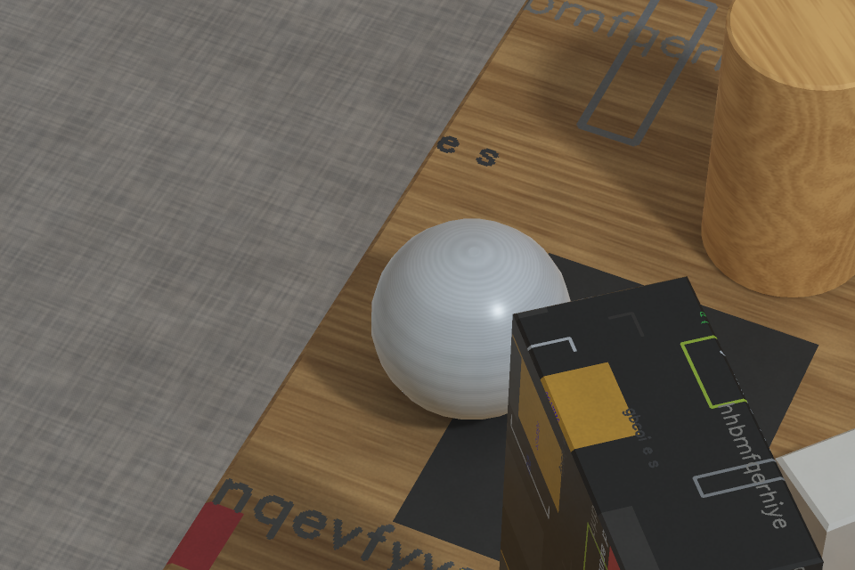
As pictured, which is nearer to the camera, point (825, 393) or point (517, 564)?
point (517, 564)

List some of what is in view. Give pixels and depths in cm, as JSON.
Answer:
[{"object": "ball", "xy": [460, 313], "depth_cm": 80.6}]

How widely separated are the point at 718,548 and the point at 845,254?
27.5 centimetres

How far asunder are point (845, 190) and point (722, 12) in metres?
0.132

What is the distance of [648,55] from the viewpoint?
947 mm

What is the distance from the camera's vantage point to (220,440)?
5.903 feet

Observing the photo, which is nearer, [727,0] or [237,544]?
[237,544]

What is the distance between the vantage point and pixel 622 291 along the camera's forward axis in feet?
2.156

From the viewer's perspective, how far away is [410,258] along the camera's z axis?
2.687 ft

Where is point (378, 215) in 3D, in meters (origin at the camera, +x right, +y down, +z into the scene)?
(-0.032, -0.045, 1.925)

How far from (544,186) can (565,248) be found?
1.03 inches

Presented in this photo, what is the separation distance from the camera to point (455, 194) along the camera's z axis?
0.905 metres

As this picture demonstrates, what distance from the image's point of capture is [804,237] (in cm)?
85.8

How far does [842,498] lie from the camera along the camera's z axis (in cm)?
79.4

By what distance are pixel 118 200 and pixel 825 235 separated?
3.671 feet

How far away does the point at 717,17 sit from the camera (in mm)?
960

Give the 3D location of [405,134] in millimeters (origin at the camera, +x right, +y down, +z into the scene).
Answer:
(-15, -100, 1975)

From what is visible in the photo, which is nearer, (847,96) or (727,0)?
(847,96)
